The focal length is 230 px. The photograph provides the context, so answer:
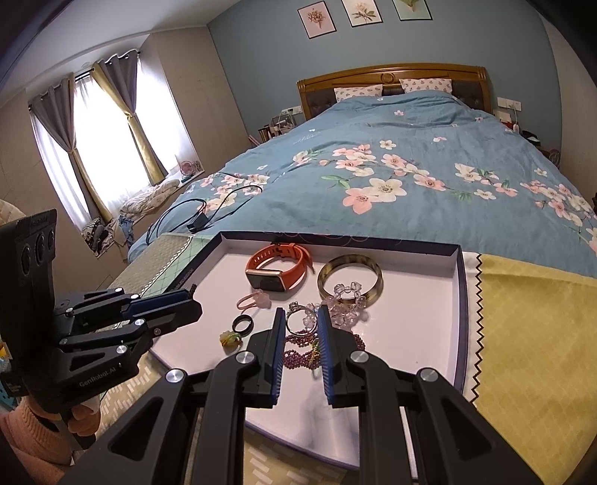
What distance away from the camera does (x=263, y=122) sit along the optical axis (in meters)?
2.42

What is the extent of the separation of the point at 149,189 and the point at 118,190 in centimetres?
37.4

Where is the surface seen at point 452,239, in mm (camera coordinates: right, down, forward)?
(251, -31, 316)

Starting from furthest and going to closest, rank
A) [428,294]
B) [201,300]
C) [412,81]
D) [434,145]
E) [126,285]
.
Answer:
[412,81] > [434,145] > [126,285] > [201,300] > [428,294]

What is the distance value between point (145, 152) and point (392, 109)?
2406 millimetres

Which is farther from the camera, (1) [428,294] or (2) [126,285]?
(2) [126,285]

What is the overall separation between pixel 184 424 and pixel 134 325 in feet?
0.30

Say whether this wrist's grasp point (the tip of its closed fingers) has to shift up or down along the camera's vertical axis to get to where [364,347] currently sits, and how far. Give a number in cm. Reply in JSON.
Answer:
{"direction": "down", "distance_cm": 3.2}

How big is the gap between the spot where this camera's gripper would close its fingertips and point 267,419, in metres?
0.09

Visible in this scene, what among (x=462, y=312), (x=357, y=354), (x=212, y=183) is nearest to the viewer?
(x=357, y=354)

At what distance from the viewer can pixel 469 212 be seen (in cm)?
35.1

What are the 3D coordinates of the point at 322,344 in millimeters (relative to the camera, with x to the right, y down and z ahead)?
(10, 37, 94)

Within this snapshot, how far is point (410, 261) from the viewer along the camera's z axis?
0.20m

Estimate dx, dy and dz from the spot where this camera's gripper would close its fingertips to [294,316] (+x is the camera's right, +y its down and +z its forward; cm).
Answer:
(-0.6, 1.7, 7.8)

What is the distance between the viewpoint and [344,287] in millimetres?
196

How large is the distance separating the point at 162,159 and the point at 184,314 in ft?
8.90

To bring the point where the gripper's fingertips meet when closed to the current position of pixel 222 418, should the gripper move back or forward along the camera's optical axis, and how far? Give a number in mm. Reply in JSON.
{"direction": "back", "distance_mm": 79}

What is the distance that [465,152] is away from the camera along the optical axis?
0.62 metres

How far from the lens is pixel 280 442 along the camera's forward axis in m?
0.10

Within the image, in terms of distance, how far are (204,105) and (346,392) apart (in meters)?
2.86

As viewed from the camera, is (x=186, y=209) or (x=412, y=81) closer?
(x=186, y=209)

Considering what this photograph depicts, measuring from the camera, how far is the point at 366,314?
7.38 inches

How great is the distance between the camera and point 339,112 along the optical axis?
150.0 centimetres

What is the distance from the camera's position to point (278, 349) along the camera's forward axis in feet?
0.28

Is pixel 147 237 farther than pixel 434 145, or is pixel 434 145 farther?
pixel 147 237

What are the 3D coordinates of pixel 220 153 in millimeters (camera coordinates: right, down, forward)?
(-933, -1231, 2376)

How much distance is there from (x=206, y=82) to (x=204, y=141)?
785 mm
